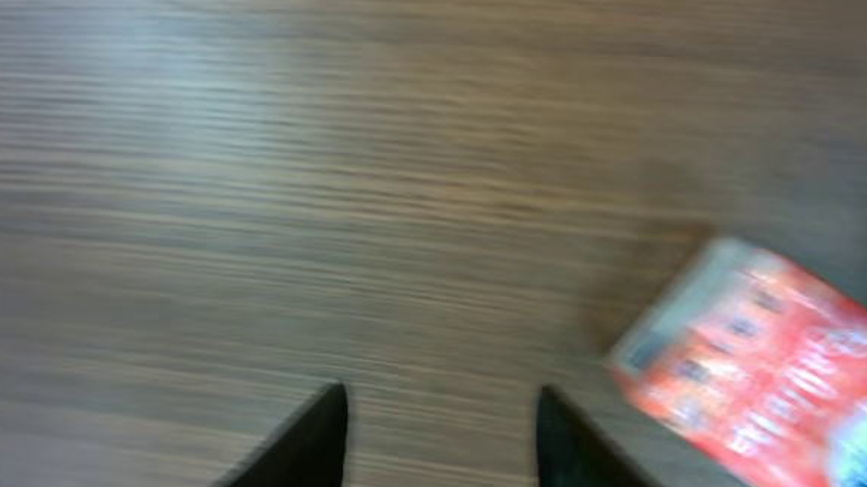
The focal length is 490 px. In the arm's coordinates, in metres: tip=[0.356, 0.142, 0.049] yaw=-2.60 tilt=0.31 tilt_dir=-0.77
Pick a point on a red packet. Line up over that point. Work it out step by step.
Red packet: at (821, 417)
Where the gripper would land: (457, 315)
Offset right in the picture ≈ 0.090 m
Offset up in the picture ≈ -0.013 m
Picture right, in the arm's axes = (cos(yaw), sin(yaw)) = (cos(-2.60), sin(-2.60)) = (-0.857, -0.516)
Picture up, in the arm's axes = (-sin(yaw), cos(yaw)) = (0.516, -0.857)
Move = offset right × picture right + offset up × picture up = 0.090 × (-0.857, -0.516) + (-0.013) × (0.516, -0.857) = (-0.084, -0.035) m
New position = tip + move = (0.356, 0.142) + (-0.084, -0.035) = (0.272, 0.107) m
Length of the move = √((-0.084)² + (-0.035)²) = 0.091 m
Lined up to begin with (within 0.02 m)? 0.091 ≥ 0.02, so no
